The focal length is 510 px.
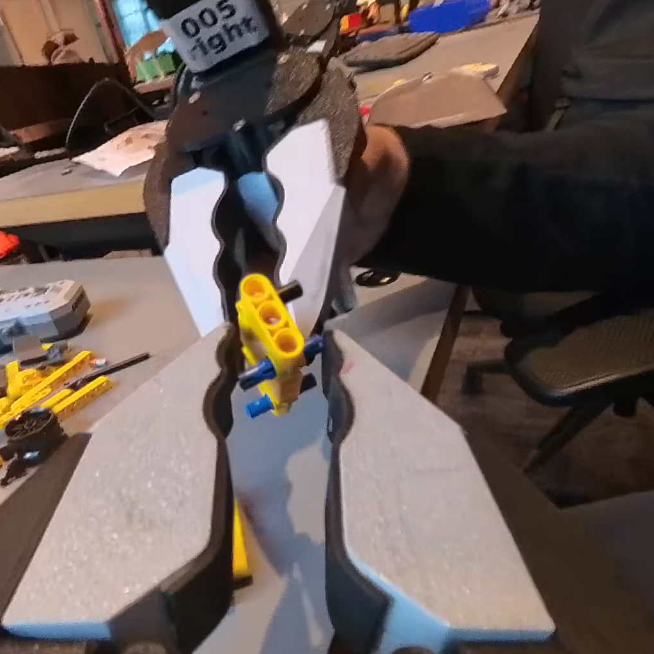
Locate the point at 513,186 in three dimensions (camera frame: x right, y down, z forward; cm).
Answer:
(10.5, -7.8, 32.0)

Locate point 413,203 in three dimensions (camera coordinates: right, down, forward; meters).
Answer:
(0.045, -0.065, 0.299)

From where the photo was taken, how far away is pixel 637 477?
3.347ft

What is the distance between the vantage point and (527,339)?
1.244ft

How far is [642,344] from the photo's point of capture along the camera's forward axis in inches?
13.41

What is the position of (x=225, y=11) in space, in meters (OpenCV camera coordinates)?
(-0.044, -0.128, 0.224)

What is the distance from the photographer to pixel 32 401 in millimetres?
320

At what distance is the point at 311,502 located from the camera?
0.710 ft

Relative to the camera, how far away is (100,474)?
0.080m

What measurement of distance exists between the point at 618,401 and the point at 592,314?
84.1 centimetres

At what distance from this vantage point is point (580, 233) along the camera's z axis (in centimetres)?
34.3

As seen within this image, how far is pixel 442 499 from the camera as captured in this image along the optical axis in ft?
0.262

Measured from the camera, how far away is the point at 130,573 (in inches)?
2.53

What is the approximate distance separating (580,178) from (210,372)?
0.303 metres
